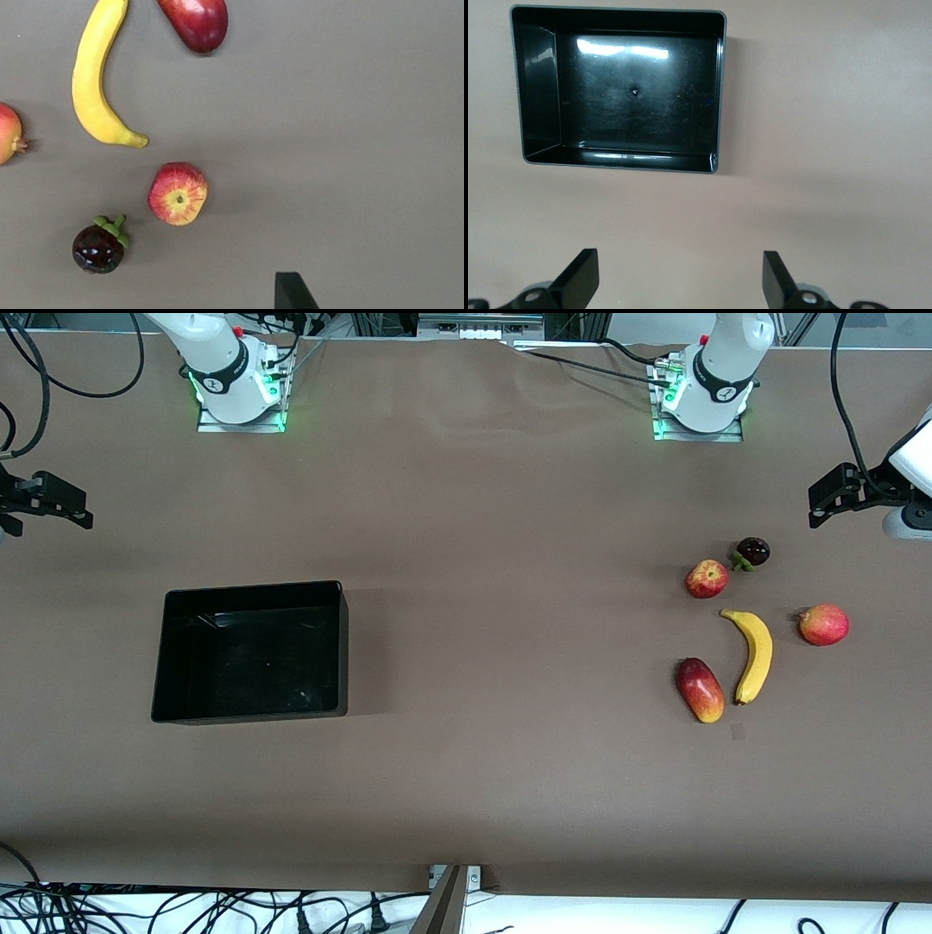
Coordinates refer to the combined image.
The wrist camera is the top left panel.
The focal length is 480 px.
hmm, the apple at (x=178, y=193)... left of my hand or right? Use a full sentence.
To bring the tool in line with the apple at (x=178, y=193), nudge it right.
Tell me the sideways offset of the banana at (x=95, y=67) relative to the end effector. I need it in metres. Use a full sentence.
Seen from the wrist camera, the banana at (x=95, y=67) is offset from the fingertips by 0.072 metres to the left.
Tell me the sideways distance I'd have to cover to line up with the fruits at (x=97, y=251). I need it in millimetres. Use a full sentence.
Laterally, the fruits at (x=97, y=251) lies away from the gripper tips by 71 millimetres to the left.
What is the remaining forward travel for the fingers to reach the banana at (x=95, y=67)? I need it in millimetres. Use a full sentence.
Along where the gripper points, the separation between its tips and the banana at (x=95, y=67) is 393 millimetres.
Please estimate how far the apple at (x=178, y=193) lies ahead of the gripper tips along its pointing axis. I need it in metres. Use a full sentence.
The along-axis distance from the fingertips to the apple at (x=178, y=193) works out to 0.367 metres.
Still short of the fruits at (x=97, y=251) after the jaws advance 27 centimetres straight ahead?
yes
